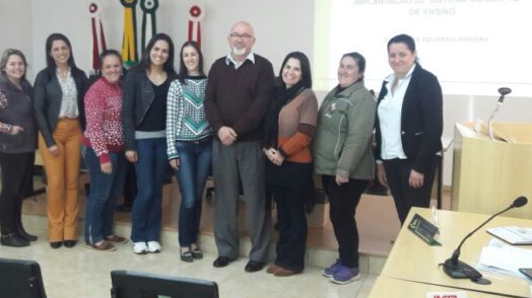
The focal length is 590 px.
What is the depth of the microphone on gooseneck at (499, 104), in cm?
258.7
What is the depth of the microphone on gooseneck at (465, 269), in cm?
194.0
